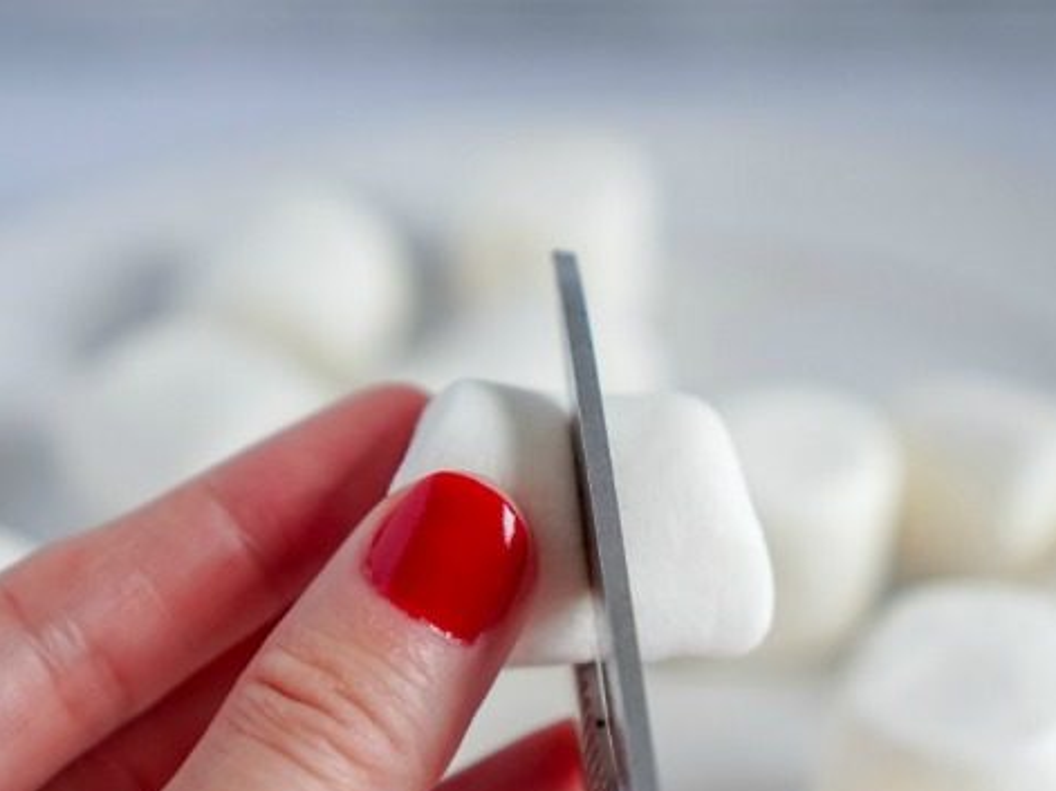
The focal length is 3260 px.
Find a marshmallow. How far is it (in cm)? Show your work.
Pixel: (658, 516)
Opposite edges: (433, 399), (770, 615)
Span in the image = √((770 - 433)² + (615 - 399)²) = 400 px
Actual span ≈ 3.7 cm
Distance from the camera = focal length × actual span / span in the image = 3260 × 3.7 / 400 = 30.2 cm
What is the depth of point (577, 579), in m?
0.30
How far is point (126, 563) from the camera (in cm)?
32.4
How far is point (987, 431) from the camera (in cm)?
42.3
